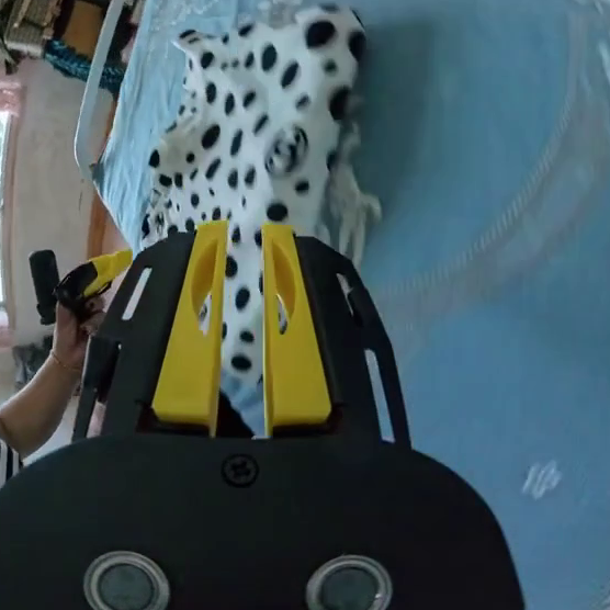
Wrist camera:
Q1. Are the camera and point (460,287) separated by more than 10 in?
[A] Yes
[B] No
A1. [B] No

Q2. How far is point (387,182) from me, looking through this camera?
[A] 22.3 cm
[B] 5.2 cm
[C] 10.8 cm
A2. [A] 22.3 cm

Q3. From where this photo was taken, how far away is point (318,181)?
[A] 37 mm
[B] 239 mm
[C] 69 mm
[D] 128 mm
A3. [B] 239 mm

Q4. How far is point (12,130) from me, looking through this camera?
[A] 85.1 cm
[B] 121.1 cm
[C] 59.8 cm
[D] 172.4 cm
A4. [D] 172.4 cm

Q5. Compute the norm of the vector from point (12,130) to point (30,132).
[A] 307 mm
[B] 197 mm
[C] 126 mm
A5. [B] 197 mm

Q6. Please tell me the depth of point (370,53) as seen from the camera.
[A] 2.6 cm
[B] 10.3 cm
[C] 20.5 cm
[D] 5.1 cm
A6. [C] 20.5 cm

